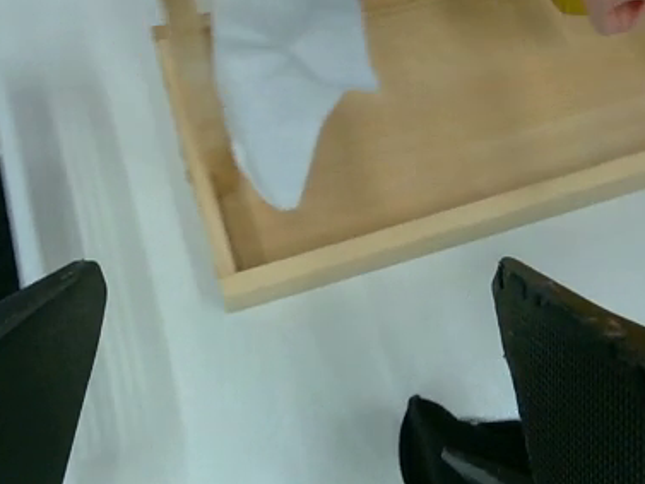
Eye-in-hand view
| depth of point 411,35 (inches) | 23.2 |
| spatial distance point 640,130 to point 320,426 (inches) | 14.1 |
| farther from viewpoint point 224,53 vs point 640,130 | point 640,130 |
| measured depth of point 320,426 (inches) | 19.3 |
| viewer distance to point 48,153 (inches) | 21.6 |
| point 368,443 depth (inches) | 19.2 |
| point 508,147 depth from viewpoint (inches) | 22.0 |
